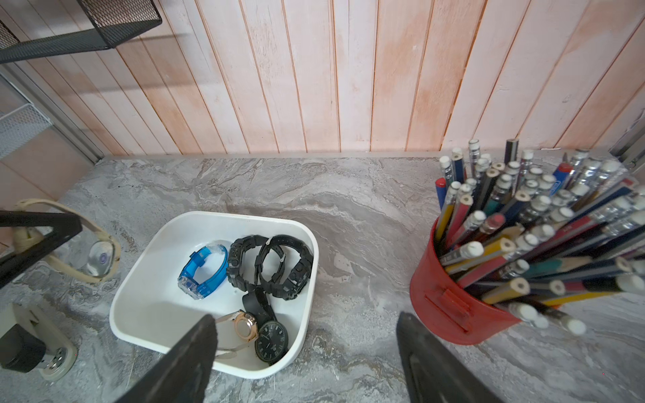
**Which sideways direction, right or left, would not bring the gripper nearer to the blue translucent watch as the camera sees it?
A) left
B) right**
B

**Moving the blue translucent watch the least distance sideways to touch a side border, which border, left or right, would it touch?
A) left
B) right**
A

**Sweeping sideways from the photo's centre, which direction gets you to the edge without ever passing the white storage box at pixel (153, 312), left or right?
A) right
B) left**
A

